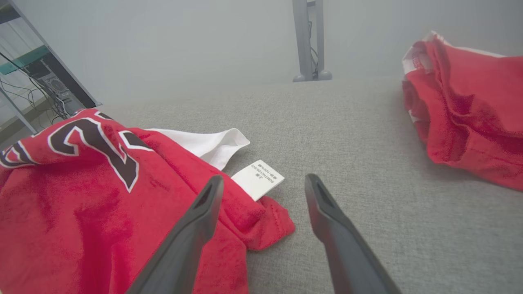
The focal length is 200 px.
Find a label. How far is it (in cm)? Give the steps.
Location: (257, 179)
Opposite edges: (246, 166), (270, 190)
Size in the image = √((270 - 246)² + (190 - 166)²) = 34 px
Real size ≈ 2.5 cm
Distance = focal length · real size / size in the image = 200 · 2.5 / 34 = 14.7 cm
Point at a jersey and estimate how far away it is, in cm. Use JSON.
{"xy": [81, 195], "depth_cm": 15.8}
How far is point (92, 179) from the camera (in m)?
0.16
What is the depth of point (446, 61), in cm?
16.2
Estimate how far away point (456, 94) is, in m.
0.14
